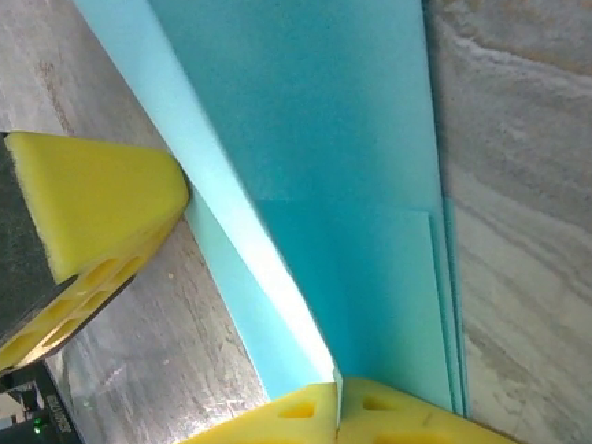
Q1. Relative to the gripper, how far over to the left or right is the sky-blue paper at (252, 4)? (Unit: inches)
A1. 0.5 left

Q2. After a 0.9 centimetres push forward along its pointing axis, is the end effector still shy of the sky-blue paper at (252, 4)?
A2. yes

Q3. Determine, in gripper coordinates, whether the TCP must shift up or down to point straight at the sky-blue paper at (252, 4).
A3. up

